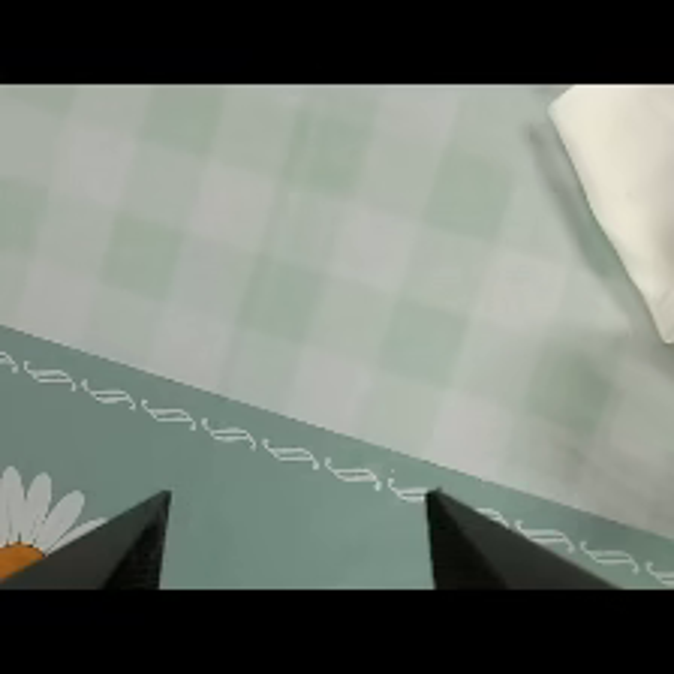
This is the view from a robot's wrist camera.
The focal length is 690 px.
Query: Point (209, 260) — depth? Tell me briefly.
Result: That's 378 mm.
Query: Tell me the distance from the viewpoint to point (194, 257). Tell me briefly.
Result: 379 mm or so.
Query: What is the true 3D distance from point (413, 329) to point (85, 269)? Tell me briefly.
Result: ~184 mm
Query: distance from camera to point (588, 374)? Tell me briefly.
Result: 366 mm from the camera.
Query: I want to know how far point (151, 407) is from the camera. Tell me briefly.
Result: Around 388 mm.
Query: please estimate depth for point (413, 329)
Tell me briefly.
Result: Looks like 372 mm.
